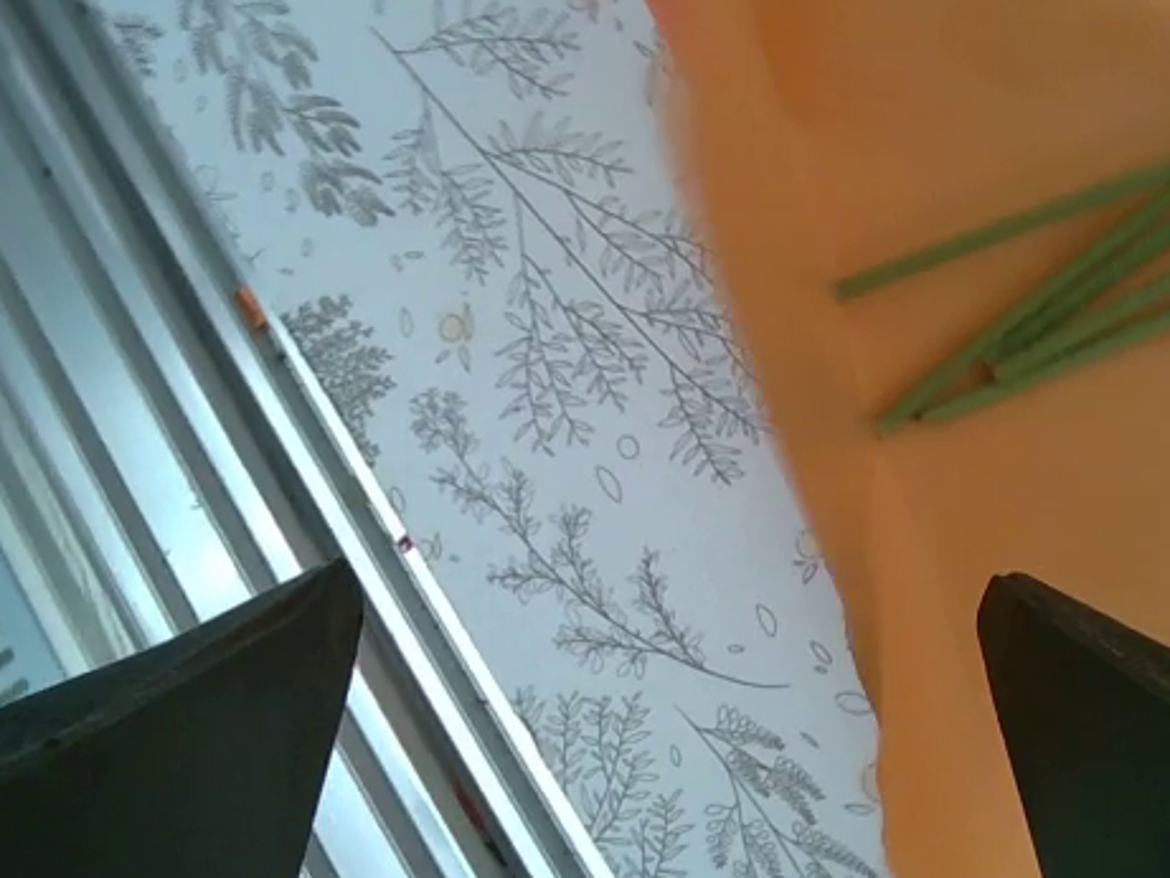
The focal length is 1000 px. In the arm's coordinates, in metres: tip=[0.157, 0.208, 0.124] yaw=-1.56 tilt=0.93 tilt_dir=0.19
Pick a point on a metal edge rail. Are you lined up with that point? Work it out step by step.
Metal edge rail: at (293, 498)
Going straight down, the gripper lands at: (775, 554)
Offset right in the image ≈ -0.144 m
Offset up in the image ≈ 0.015 m
Image right, in the arm's axes = (cos(yaw), sin(yaw)) = (cos(-1.56), sin(-1.56)) = (0.011, -1.000)
Image up, in the arm's axes = (-sin(yaw), cos(yaw)) = (1.000, 0.011)
Move = offset right × image right + offset up × image up = -0.144 × (0.011, -1.000) + 0.015 × (1.000, 0.011) = (0.013, 0.144) m
Goal = tip + move = (0.157, 0.208) + (0.013, 0.144) = (0.170, 0.352) m
Distance to move = √(0.013² + 0.144²) = 0.145 m
Lined up (within 0.02 m)? 0.145 ≥ 0.02, so no
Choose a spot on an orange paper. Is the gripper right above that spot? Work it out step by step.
Orange paper: at (922, 46)
Going straight down, the gripper lands at: (775, 554)
Offset right in the image ≈ 0.039 m
Offset up in the image ≈ 0.131 m
Image right, in the arm's axes = (cos(yaw), sin(yaw)) = (cos(-1.56), sin(-1.56)) = (0.011, -1.000)
Image up, in the arm's axes = (-sin(yaw), cos(yaw)) = (1.000, 0.011)
Move = offset right × image right + offset up × image up = 0.039 × (0.011, -1.000) + 0.131 × (1.000, 0.011) = (0.131, -0.038) m
Goal = tip + move = (0.157, 0.208) + (0.131, -0.038) = (0.288, 0.170) m
Distance to move = √(0.131² + (-0.038)²) = 0.136 m
Lined up (within 0.02 m)? 0.136 ≥ 0.02, so no
